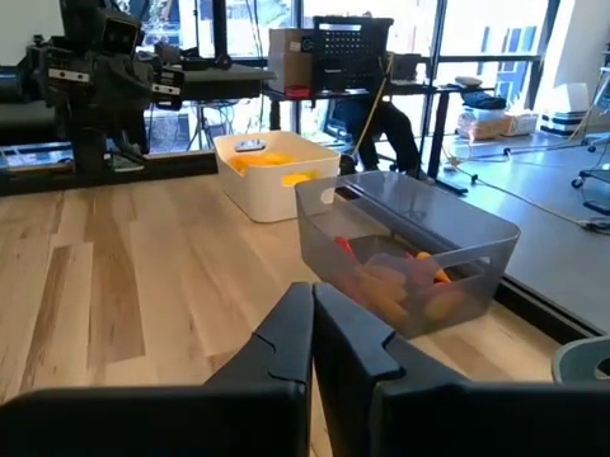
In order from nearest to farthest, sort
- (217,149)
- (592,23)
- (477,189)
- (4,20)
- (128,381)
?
(128,381) → (217,149) → (4,20) → (477,189) → (592,23)

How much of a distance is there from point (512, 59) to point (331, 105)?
2.77 metres

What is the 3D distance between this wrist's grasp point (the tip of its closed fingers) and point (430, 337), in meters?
0.27

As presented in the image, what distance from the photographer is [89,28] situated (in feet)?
1.68

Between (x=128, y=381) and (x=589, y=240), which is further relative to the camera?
(x=589, y=240)

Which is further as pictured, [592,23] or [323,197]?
[592,23]

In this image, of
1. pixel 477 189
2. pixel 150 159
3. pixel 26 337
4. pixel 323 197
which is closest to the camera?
pixel 26 337

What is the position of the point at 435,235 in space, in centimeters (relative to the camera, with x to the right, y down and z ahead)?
(14.0, 0.8, 45.3)

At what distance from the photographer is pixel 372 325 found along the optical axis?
0.08 metres

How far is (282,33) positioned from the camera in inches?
92.07

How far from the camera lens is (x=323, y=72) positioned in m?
2.32

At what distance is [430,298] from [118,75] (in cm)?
42.4

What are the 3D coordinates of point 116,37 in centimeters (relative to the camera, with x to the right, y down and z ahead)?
(-23.9, -24.3, 50.4)

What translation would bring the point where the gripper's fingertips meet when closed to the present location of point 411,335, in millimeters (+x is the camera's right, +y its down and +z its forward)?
(84, 71, 237)

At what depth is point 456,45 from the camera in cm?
451.8

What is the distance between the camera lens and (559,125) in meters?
4.58

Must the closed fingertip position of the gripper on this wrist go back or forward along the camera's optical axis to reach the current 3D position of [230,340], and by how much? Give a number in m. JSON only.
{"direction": "forward", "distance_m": 0.228}

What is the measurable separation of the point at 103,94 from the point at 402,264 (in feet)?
1.34

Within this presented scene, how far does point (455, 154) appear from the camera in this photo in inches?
161.68

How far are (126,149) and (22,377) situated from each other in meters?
0.53

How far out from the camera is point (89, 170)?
2.155 feet

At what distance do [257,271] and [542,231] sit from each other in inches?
105.35

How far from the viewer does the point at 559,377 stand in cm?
21.3

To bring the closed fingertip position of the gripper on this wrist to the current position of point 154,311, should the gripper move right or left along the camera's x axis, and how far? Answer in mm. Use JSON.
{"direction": "left", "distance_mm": 141}

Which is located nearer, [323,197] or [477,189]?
[323,197]

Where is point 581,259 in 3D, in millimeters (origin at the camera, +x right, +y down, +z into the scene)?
(1504, 170, 2328)

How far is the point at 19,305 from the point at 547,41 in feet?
18.21
